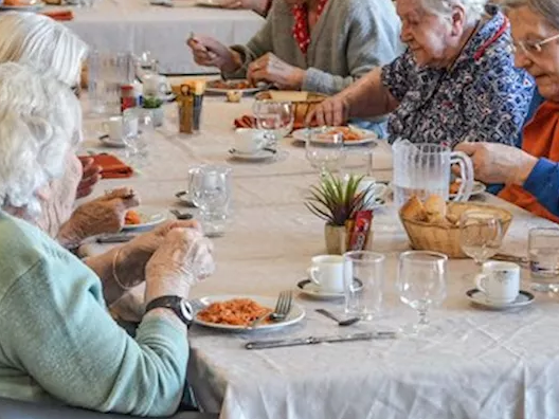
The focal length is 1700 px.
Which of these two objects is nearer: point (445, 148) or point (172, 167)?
point (445, 148)

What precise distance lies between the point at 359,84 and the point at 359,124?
0.19 meters

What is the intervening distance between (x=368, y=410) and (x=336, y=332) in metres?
0.17

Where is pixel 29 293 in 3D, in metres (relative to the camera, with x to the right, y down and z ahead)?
(-0.31, 0.11, 2.12)

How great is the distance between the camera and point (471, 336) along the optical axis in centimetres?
234

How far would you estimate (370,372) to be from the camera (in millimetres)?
2205

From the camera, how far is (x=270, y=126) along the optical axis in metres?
3.83

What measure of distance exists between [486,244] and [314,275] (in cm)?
30

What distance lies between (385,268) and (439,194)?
0.78 ft

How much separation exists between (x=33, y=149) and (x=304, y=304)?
499mm

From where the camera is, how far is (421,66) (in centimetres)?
384

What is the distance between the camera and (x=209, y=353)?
226 cm

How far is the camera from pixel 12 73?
2.29 metres

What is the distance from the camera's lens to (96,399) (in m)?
2.14

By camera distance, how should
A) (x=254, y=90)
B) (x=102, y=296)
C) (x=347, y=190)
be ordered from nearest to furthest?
(x=102, y=296), (x=347, y=190), (x=254, y=90)

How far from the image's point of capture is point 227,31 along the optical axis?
5.66m

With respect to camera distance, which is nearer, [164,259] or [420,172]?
[164,259]

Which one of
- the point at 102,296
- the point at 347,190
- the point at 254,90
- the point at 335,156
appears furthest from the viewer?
the point at 254,90

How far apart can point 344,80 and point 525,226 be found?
1.63 meters

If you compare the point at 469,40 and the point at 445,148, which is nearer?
the point at 445,148

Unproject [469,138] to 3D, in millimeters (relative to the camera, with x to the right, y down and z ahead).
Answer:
(406, -154, 3674)

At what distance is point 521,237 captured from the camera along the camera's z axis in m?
2.89

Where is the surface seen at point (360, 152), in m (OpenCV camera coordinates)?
(0.17, -0.12, 3.54)
